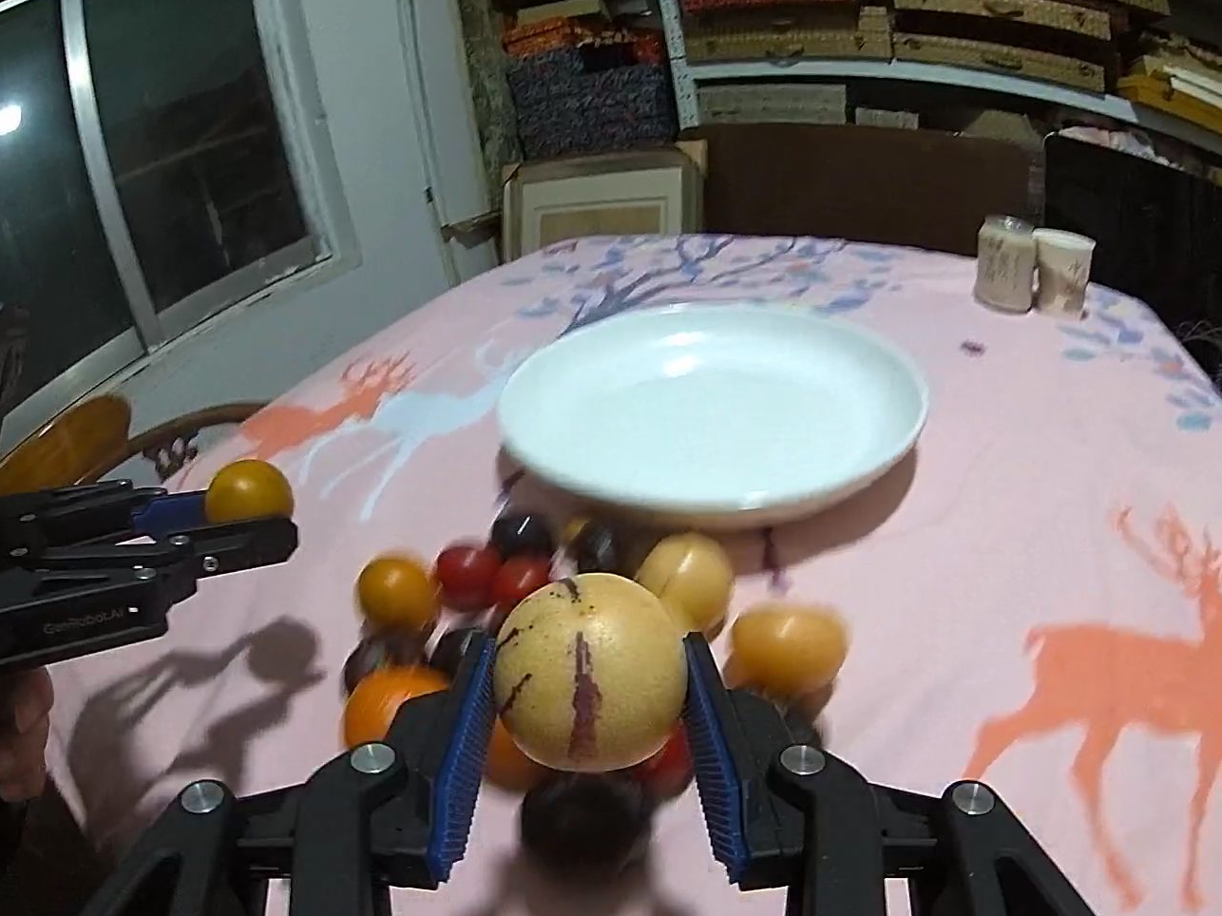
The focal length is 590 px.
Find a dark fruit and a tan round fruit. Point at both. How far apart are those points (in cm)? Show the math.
Dark fruit: at (583, 829), depth ≈ 15.4 cm
Tan round fruit: at (588, 683), depth ≈ 10.3 cm
Gap in the image plane ≈ 6.4 cm
Depth gap = 15.4 − 10.3 = 5.1 cm
Total distance = √(gap in the image plane² + depth gap²) = √(6.4² + 5.1²) = 8.2 cm
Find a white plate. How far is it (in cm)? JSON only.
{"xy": [689, 413], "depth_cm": 36.1}
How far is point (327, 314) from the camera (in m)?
1.375
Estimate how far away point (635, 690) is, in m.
0.103
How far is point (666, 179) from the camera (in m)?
1.353
